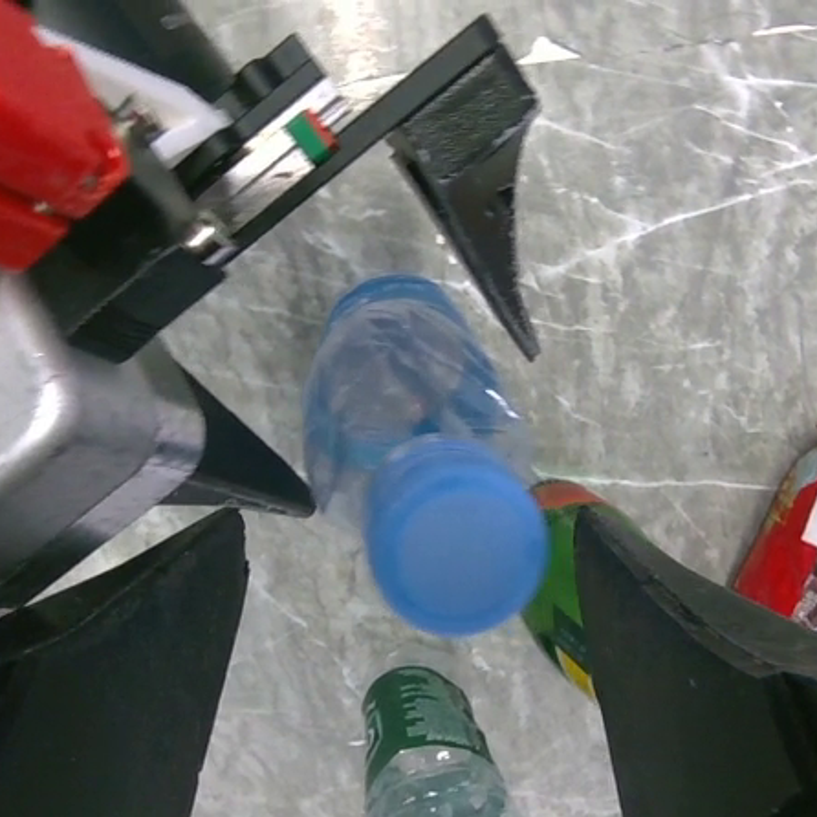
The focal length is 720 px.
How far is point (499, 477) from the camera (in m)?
0.125
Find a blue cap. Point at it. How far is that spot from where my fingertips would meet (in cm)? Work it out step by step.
Where the fingertips would meet: pixel (407, 525), depth: about 14.9 cm
Blue cap: pixel (458, 539), depth: about 12.5 cm
Ahead = object depth - fingertip depth = 12.5 - 14.9 = -2.4 cm
Right of the fingertips: about 1.0 cm
Down from the fingertips: about 0.0 cm
Straight-line distance = sqrt(ahead^2 + right^2 + down^2) = sqrt((-2.4)^2 + 1.0^2 + 0.0^2) = 2.6 cm
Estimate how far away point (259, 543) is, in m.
0.363
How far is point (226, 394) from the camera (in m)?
0.336
